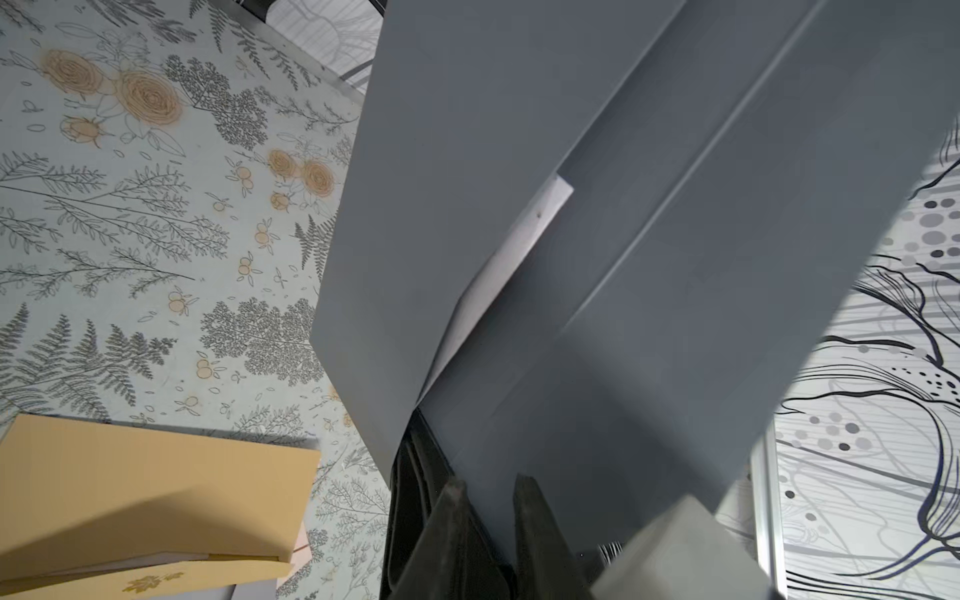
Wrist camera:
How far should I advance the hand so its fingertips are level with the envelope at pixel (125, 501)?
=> ~0.104 m
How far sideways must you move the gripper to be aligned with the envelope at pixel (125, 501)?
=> 0.277 m to the left
